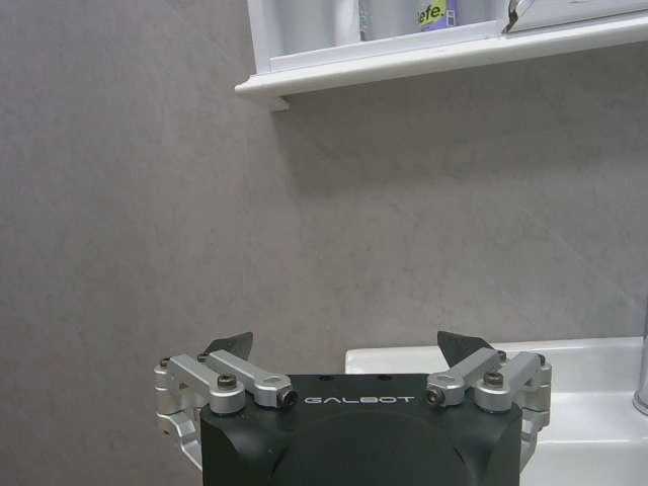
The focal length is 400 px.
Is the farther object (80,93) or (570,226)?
(80,93)

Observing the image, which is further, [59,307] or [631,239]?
[59,307]

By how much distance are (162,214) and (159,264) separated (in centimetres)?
8.3

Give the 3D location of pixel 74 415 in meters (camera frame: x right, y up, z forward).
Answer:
(-0.467, -0.312, 0.728)

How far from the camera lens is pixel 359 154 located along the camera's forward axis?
55.4 cm

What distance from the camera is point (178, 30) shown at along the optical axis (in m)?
0.562

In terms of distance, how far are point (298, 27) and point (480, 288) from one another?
436 millimetres

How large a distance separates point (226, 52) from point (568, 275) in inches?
22.36

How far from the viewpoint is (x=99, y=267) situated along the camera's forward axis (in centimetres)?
65.7

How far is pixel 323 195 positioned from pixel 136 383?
0.469 metres

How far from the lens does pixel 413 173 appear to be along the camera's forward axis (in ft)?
1.794

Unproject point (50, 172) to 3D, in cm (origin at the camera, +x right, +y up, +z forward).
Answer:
(-44.8, 12.1, 63.8)

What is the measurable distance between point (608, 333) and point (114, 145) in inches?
30.42

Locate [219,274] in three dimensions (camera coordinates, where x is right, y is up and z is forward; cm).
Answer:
(-16.8, -4.3, 62.4)

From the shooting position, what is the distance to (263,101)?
51.4 centimetres

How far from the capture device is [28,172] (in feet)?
2.115

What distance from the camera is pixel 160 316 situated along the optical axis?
65.6cm

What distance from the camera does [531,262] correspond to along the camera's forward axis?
544mm

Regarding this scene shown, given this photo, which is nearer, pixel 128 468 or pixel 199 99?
pixel 199 99

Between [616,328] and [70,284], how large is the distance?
84.9 centimetres

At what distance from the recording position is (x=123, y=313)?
667 millimetres

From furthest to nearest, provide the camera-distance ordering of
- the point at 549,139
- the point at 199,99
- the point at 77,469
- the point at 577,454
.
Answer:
the point at 77,469 > the point at 199,99 > the point at 549,139 > the point at 577,454

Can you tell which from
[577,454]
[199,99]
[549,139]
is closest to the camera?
[577,454]
